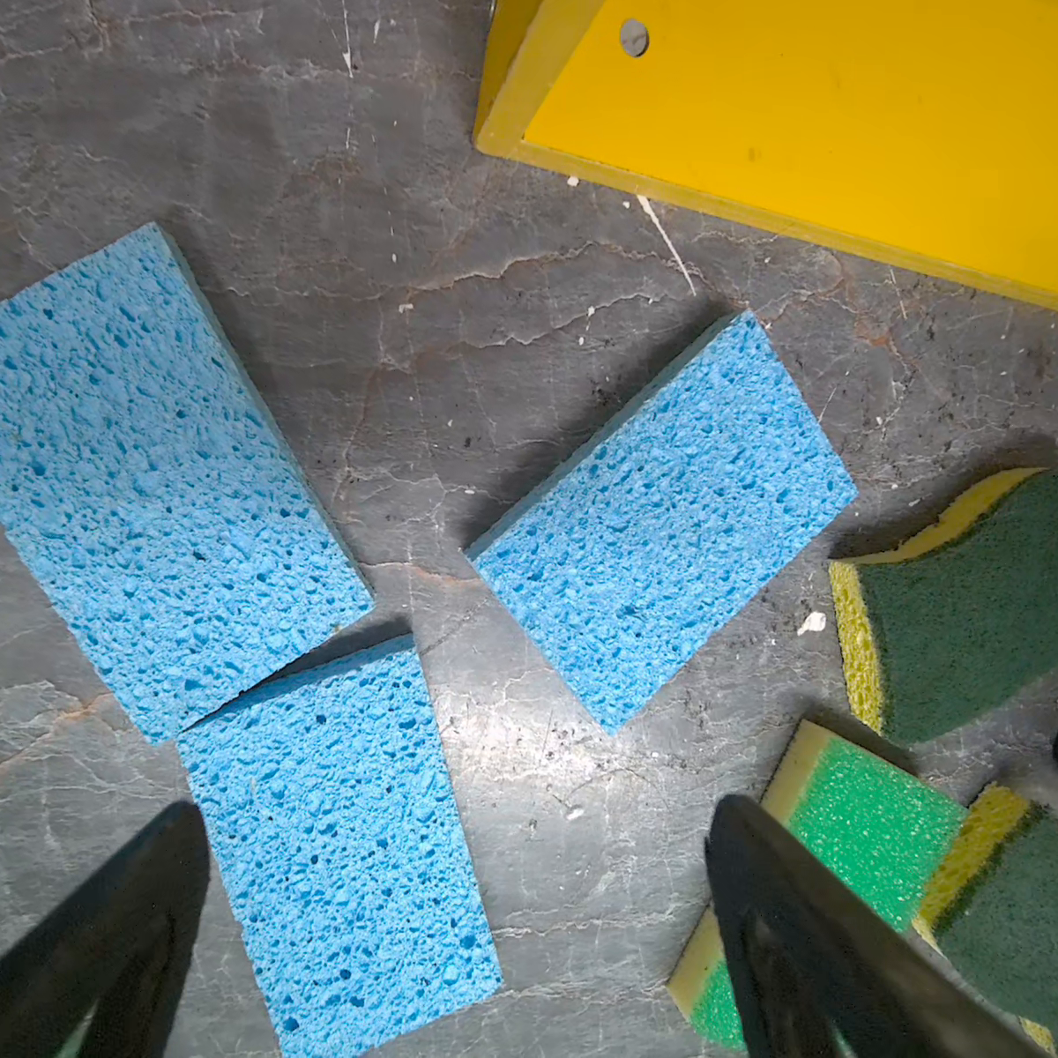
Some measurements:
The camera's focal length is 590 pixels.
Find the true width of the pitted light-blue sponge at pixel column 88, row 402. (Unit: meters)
0.076 m.
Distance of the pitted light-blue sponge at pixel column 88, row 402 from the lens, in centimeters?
16.1 cm.
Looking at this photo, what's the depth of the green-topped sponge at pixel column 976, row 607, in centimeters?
21.4 cm.
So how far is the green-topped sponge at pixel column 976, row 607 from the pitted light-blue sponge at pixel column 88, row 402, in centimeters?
29.9 cm.
